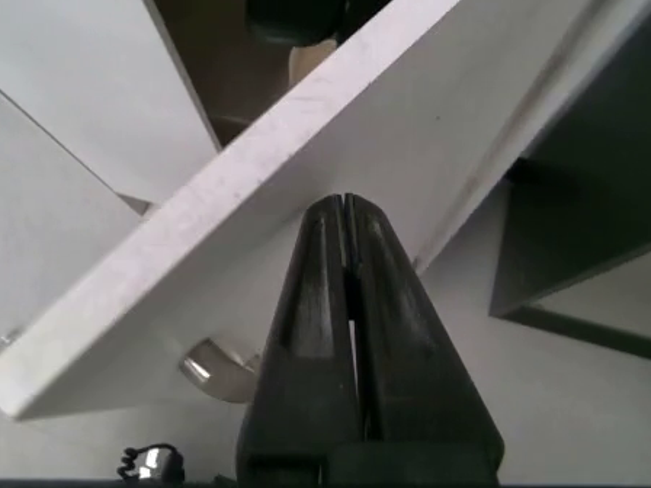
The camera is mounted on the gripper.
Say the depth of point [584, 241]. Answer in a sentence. From the viewpoint of this photo, point [584, 241] is 634 millimetres away.
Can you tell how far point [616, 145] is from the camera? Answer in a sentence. From the viewpoint of this photo, point [616, 145] is 601 millimetres away.
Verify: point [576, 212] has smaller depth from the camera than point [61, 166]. yep
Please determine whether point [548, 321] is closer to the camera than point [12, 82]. nope
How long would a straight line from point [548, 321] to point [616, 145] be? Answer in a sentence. The estimated distance from point [616, 145] to point [548, 321] is 434 millimetres.
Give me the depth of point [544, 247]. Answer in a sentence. The camera sees point [544, 247] at a depth of 773 millimetres.
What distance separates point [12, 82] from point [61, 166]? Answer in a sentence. distance from point [12, 82] to point [61, 166] is roughly 587 millimetres
